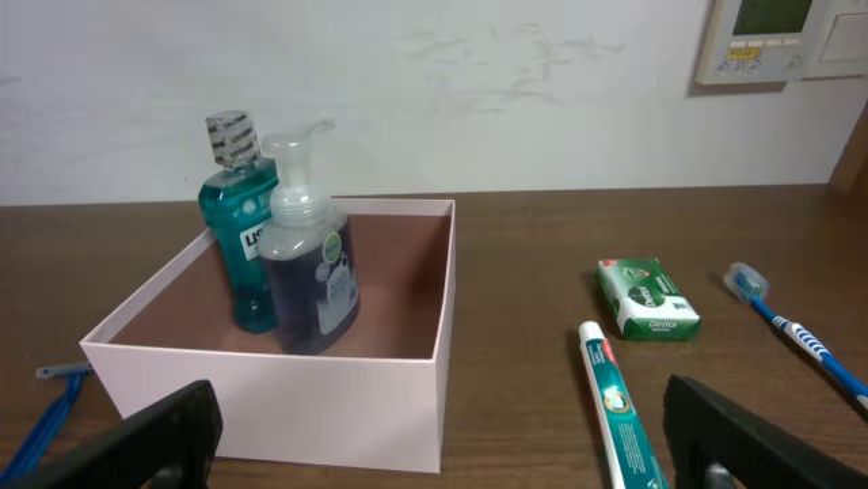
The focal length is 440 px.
To slide the toothpaste tube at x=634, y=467 toward the centre of the photo, which side of it should I push, left or right?
1: left 2: right
Answer:
2: right
Would telling the robot to swing its gripper leftward in the camera frame send it toward it or away from it, with respect to the toothpaste tube?
1: away from it 2: toward it
Answer:
1: away from it
